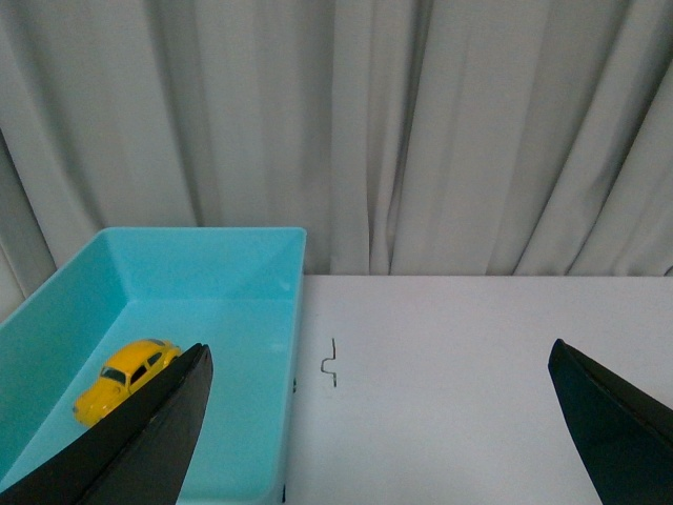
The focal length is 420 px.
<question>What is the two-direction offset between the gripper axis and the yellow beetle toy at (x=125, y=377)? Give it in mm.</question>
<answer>Left by 190 millimetres, then down by 199 millimetres</answer>
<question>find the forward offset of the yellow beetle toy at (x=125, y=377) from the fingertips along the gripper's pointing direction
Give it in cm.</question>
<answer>18.3 centimetres</answer>
